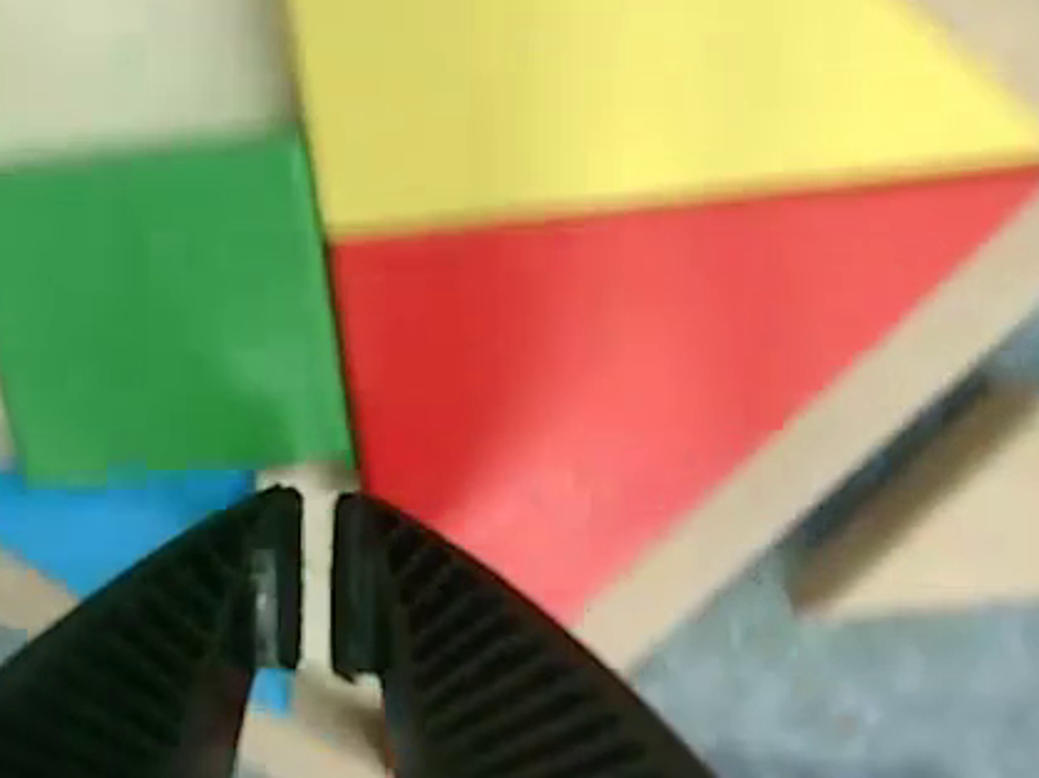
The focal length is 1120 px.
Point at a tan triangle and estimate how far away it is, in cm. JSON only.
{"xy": [1010, 510], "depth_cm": 11.4}
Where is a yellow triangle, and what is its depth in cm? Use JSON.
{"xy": [562, 6], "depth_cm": 9.5}
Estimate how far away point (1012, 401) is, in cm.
11.4
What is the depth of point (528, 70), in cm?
9.7
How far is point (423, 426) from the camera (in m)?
0.111
